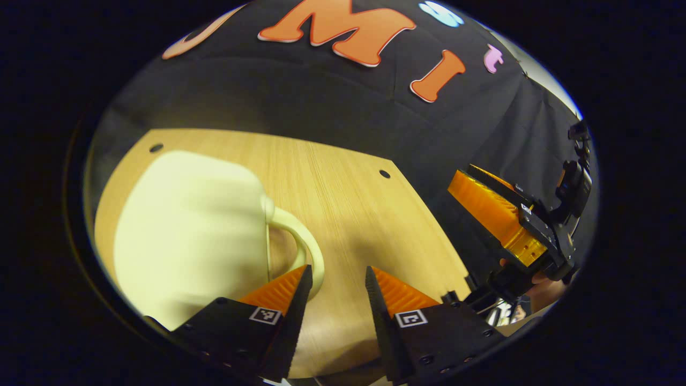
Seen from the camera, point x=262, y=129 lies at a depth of 20 in.
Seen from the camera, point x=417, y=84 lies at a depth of 17 in.
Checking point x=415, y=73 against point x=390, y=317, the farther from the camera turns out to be point x=415, y=73.
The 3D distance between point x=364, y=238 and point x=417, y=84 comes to 23 in.
